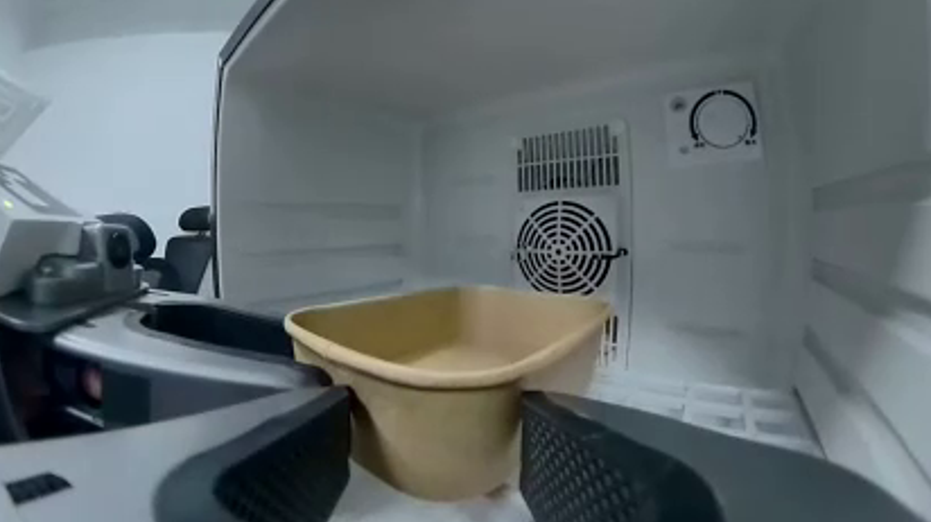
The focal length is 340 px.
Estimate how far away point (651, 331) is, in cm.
22.8
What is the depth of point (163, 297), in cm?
15.2
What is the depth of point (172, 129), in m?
1.980
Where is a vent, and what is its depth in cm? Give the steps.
Location: (568, 247)
Edge pixels: (523, 223), (607, 277)
Apparent span = sqrt((607 - 523)^2 + (277 - 223)^2) = 100 px
Real span: about 8.2 cm
Depth = focal length * real span / apparent span = 340 * 8.2 / 100 = 27.9 cm
